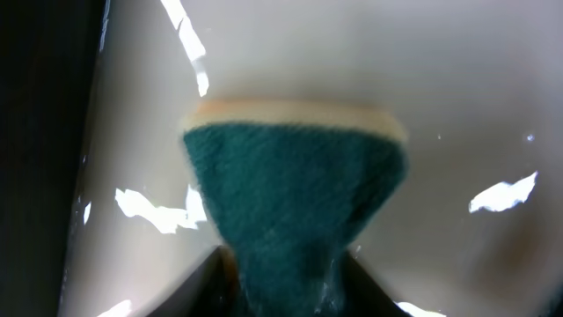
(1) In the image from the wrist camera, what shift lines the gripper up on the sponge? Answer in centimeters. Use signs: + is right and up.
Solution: 0.5, 3.7
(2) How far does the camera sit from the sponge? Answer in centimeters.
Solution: 7.8
